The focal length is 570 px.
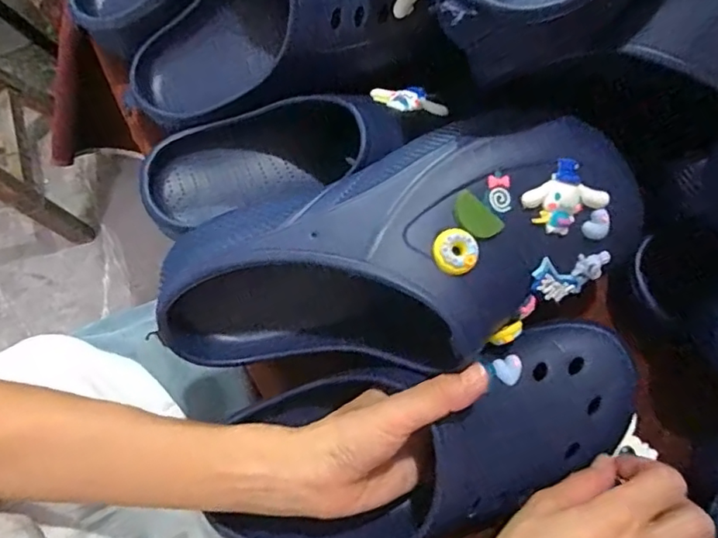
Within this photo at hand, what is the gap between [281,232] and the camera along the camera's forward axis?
0.318 m

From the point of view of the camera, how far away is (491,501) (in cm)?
34.2

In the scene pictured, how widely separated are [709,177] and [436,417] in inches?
9.70

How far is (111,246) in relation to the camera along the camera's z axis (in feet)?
3.611

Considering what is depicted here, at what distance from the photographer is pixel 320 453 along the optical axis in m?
0.311

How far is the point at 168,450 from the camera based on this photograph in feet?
1.049

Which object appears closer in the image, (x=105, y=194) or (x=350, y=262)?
(x=350, y=262)

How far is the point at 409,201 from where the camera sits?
31.4cm

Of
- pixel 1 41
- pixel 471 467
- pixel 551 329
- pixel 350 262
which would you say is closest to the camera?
pixel 350 262

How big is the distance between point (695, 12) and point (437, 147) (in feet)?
0.522

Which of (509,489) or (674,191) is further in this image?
(674,191)

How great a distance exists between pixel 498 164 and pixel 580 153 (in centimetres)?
5.1

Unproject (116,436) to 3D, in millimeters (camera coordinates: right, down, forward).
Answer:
(-137, 94, 320)

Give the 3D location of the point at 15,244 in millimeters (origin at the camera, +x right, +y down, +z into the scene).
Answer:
(-686, -49, 1132)

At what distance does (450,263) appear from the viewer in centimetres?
29.6

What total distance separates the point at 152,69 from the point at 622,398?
0.412 m

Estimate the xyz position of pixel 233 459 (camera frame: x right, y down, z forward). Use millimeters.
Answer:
(-71, 107, 318)

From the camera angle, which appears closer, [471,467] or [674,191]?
[471,467]

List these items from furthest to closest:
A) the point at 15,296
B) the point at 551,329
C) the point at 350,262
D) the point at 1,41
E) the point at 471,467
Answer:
the point at 1,41 > the point at 15,296 > the point at 551,329 > the point at 471,467 > the point at 350,262

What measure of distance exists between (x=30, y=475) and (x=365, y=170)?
0.856 feet

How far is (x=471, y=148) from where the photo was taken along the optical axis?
1.080 feet

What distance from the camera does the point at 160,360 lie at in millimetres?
506

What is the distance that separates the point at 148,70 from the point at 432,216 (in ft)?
0.863
